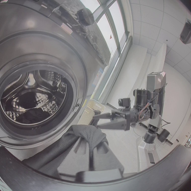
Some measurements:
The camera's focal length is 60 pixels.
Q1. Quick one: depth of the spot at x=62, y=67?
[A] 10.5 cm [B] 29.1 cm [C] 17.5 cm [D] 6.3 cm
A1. C

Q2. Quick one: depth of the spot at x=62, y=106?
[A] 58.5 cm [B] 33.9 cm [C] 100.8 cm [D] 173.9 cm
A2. B

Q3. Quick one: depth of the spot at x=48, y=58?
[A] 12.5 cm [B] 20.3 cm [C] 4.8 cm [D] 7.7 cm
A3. A

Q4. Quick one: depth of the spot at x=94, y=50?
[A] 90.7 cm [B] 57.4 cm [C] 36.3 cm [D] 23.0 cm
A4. D

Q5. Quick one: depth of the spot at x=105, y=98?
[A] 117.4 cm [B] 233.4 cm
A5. B

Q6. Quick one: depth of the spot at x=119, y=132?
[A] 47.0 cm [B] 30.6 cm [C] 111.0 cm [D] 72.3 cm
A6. C

